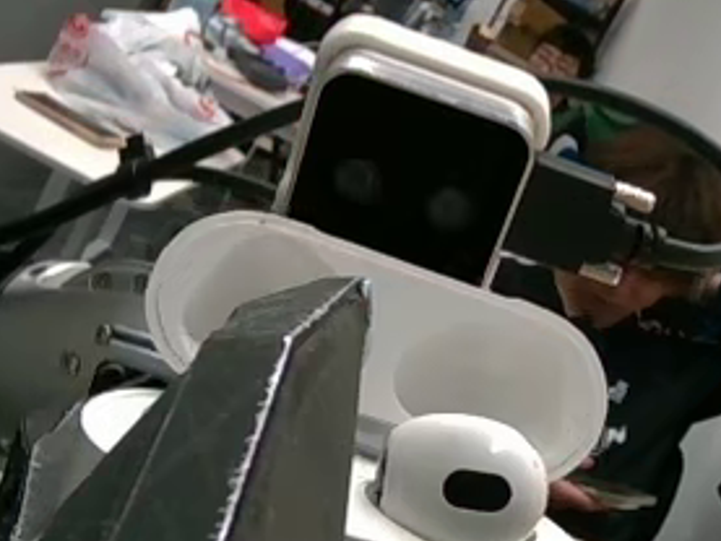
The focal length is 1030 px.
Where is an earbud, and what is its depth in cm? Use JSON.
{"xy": [456, 482], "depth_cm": 14.1}
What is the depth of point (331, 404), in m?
0.09
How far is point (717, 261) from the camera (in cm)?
21.7
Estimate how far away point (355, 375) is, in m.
0.10
